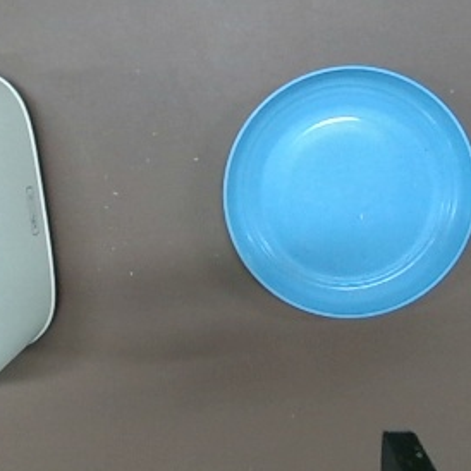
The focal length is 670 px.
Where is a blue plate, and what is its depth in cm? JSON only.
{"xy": [351, 181], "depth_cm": 53.8}
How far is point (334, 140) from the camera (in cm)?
53.4
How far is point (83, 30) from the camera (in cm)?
53.8
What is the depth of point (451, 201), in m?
0.529
